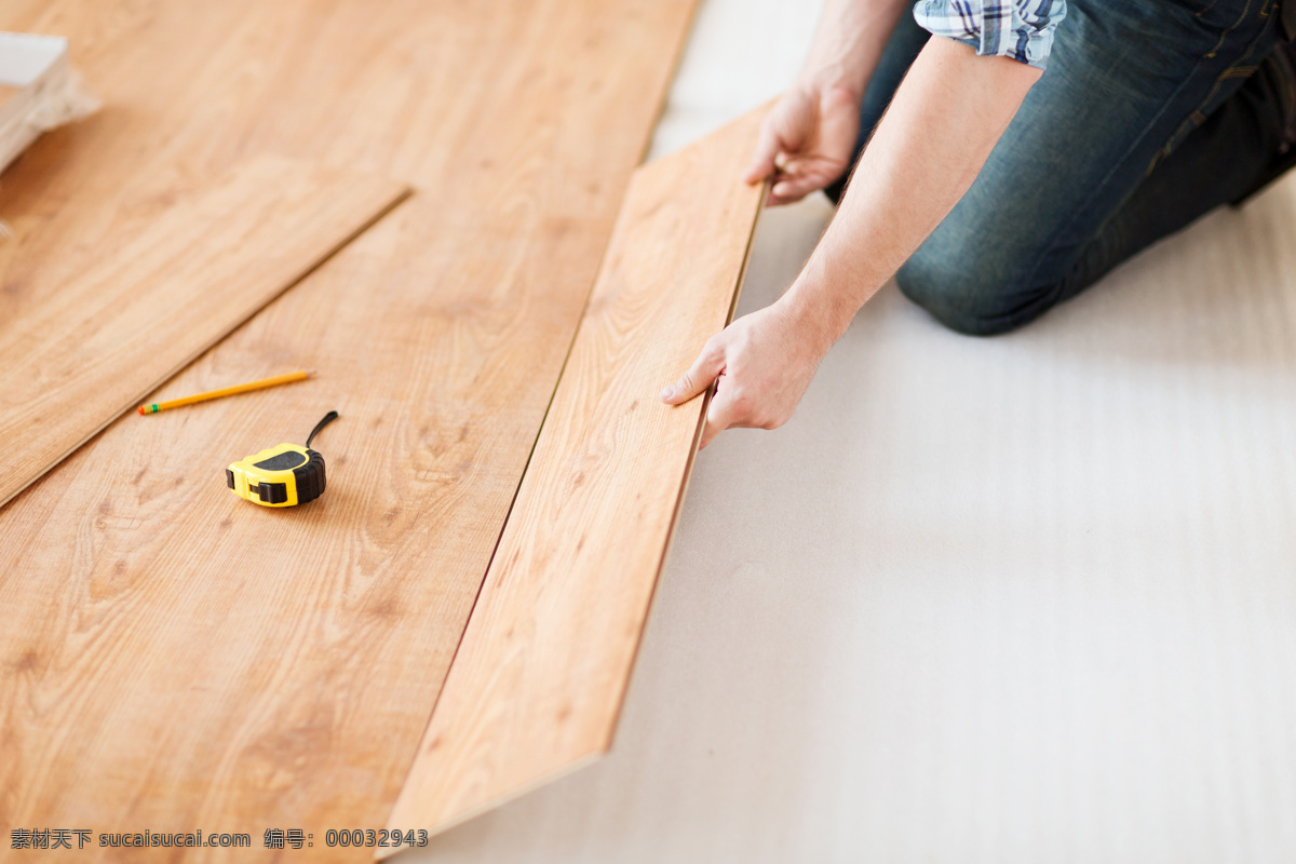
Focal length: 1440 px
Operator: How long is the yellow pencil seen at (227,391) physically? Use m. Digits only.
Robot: 0.17
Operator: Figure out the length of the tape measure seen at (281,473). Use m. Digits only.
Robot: 0.08
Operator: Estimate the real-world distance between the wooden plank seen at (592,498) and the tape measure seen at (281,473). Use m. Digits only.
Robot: 0.28
